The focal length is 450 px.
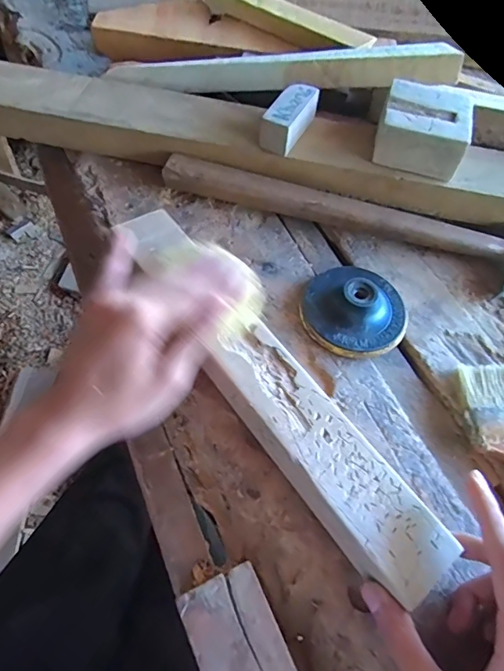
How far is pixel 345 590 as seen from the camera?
0.926 ft

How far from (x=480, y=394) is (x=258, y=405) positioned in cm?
18.1

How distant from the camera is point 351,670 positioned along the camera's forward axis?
0.268 meters

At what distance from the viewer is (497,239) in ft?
1.407

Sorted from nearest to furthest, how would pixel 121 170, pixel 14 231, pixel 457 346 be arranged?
pixel 457 346 → pixel 121 170 → pixel 14 231

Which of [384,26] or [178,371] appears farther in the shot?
[384,26]

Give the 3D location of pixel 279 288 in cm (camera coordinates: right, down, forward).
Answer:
(2.5, -4.2, 40.6)

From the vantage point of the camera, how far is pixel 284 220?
451mm

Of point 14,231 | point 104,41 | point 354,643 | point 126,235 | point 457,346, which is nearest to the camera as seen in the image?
point 354,643

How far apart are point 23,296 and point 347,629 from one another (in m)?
1.161

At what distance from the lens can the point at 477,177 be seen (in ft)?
1.412

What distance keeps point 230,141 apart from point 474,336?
289mm

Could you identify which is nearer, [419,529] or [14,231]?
[419,529]

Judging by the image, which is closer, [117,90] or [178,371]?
[178,371]

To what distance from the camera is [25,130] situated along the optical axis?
18.45 inches

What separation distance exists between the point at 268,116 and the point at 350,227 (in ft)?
0.411

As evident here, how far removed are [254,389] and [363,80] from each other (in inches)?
13.98

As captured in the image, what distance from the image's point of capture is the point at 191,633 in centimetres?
26.2

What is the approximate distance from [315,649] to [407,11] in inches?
27.84

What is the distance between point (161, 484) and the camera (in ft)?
1.082

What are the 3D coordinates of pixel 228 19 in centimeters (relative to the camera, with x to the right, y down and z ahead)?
(-2.8, -39.0, 55.6)

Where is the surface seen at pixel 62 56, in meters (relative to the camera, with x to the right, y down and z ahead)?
(-0.235, -0.346, 0.558)

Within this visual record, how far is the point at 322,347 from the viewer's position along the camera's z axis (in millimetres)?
376
